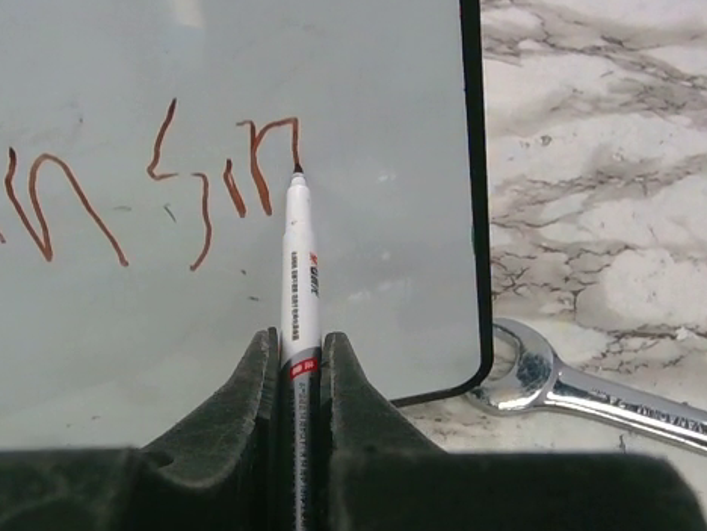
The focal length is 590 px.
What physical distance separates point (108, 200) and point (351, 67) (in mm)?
90

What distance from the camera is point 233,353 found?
23.8 centimetres

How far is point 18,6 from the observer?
0.15 metres

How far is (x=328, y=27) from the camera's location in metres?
0.17

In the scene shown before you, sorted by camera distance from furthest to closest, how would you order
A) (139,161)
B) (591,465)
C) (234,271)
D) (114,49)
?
(234,271)
(139,161)
(114,49)
(591,465)

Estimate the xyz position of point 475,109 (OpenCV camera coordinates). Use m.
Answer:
(0.037, -0.048, 0.184)

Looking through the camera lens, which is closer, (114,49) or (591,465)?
(591,465)

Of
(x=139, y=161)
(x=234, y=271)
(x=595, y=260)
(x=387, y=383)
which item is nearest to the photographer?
(x=139, y=161)

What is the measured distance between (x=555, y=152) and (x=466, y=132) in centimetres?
18.7

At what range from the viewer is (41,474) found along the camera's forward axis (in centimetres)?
3.2

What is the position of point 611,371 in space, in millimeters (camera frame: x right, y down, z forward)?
(126, 52, 291)

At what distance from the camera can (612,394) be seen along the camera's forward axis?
282mm

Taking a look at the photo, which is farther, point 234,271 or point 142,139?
point 234,271

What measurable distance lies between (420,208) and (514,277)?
0.445 ft

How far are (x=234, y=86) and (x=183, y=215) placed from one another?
4.9 centimetres

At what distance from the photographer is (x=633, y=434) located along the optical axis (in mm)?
278

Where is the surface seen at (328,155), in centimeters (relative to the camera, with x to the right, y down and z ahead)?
(-0.8, -3.5, 18.9)

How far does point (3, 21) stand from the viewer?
6.16 inches

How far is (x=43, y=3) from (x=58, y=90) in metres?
0.02

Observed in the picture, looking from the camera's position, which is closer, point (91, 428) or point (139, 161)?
point (139, 161)

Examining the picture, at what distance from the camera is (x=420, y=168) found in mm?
193

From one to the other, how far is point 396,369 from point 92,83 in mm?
156

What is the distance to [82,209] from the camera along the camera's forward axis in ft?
0.63
